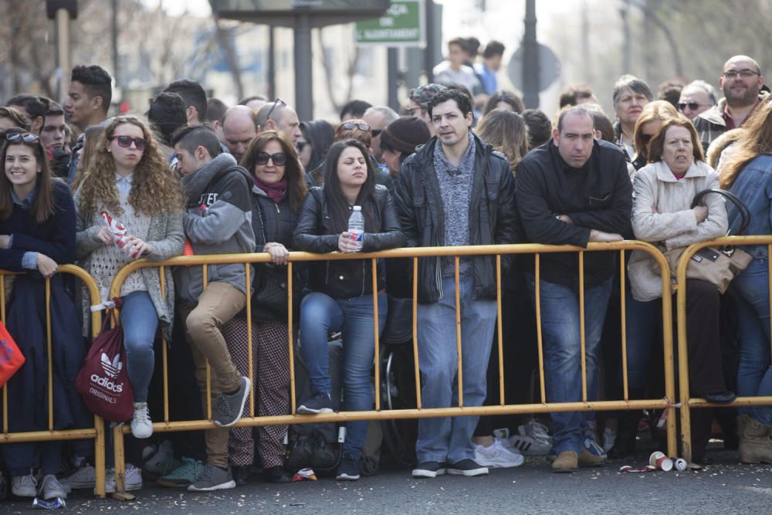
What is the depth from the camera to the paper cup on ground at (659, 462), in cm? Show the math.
Edges: (648, 461), (673, 461)
True span across the line of sight ≈ 14.9 cm
Span in pixels = 673 - 648 = 25 px
Focal length ≈ 2560 px
Depth = focal length * true span / span in pixels = 2560 * 14.9 / 25 = 1525.8 cm
